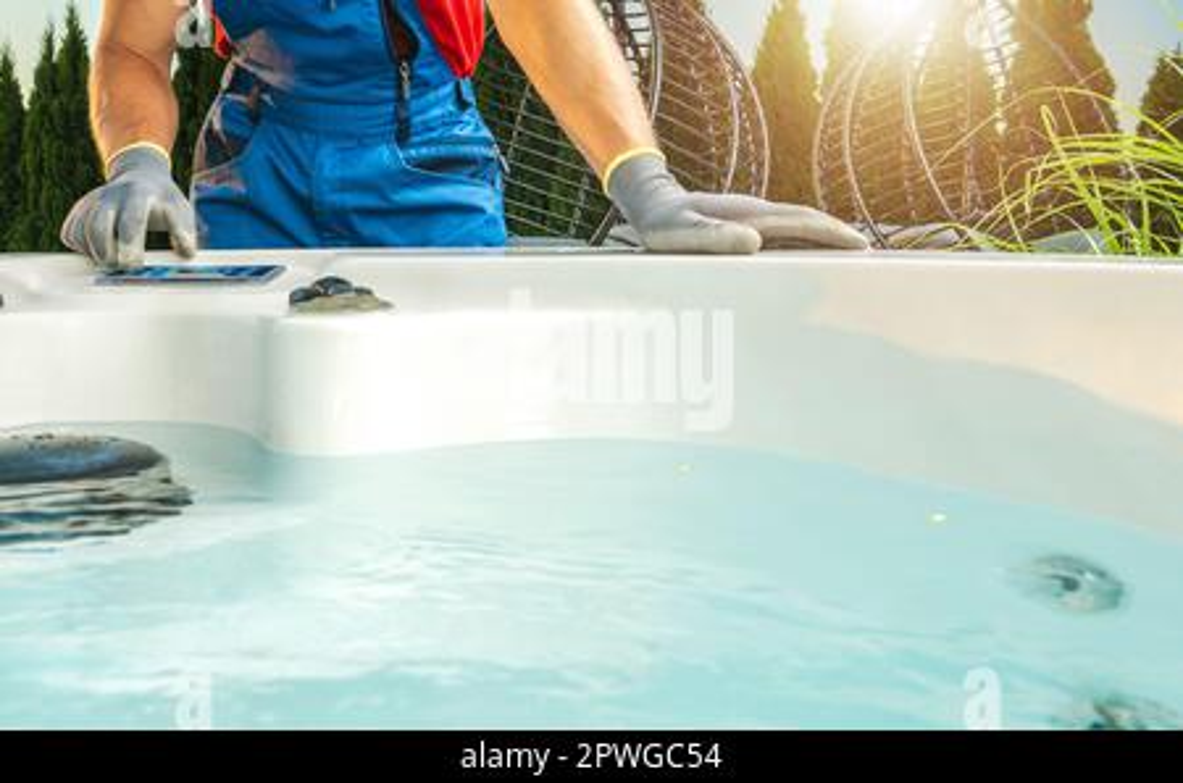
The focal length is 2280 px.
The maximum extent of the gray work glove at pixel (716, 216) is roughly 0.22 m.
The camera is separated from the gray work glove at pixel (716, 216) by 1.92 m.
